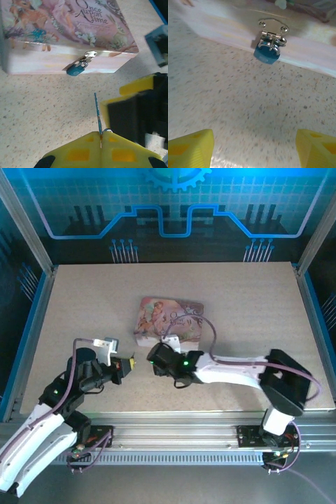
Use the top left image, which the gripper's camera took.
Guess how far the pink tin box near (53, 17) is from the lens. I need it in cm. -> approx. 23.0 centimeters
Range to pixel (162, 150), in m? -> approx. 0.321 meters
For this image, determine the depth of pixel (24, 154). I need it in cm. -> approx. 21.0 centimeters
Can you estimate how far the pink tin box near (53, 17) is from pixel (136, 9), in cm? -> approx. 49.6 centimeters
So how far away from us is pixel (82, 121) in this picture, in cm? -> approx. 27.0 centimeters
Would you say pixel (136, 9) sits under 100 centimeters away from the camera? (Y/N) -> Y
